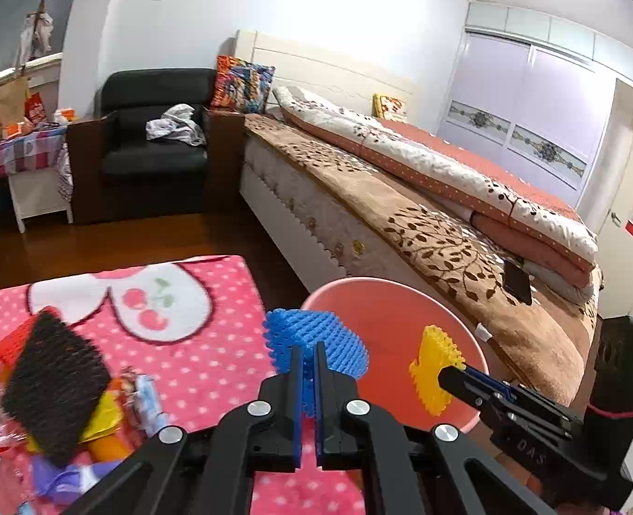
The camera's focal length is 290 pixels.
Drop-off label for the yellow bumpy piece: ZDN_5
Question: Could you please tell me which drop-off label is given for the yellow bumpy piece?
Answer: The drop-off label for the yellow bumpy piece is ZDN_5.

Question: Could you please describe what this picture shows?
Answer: A bedroom with a bed, a dark armchair and a table with a pink polka-dot cover, where black grippers hold bumpy blue and yellow pieces near a pink tub.

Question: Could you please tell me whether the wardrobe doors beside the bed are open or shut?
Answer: They are shut.

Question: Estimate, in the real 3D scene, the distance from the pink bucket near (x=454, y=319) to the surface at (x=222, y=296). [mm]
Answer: around 286 mm

